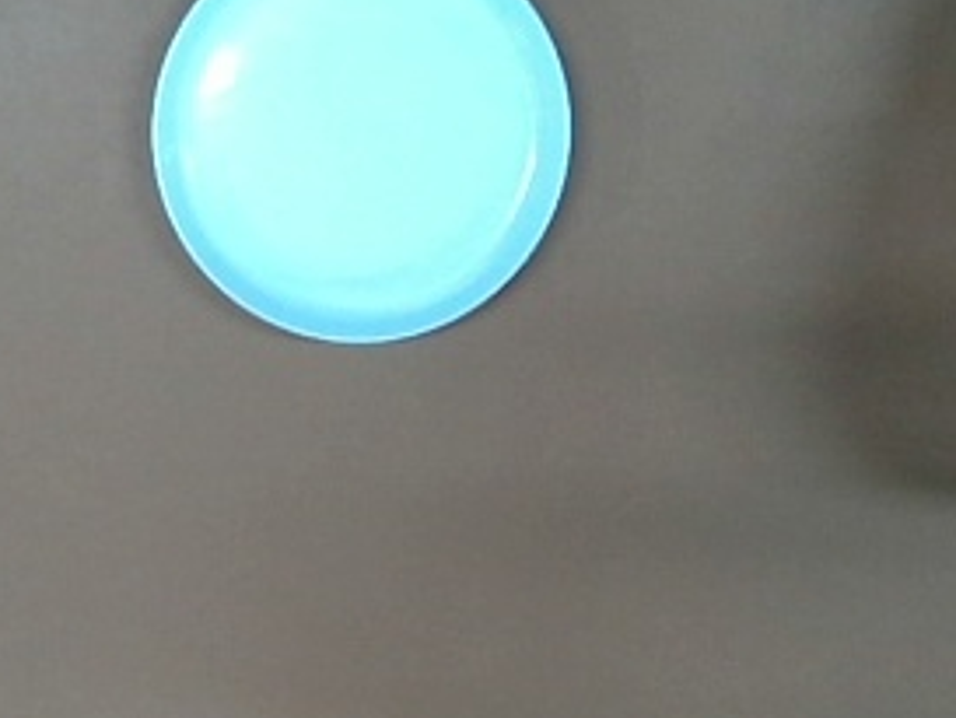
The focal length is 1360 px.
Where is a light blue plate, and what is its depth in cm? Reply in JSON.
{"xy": [365, 99], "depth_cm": 61.1}
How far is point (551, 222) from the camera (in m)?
0.625
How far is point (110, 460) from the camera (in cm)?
65.3
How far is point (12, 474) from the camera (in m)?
0.656
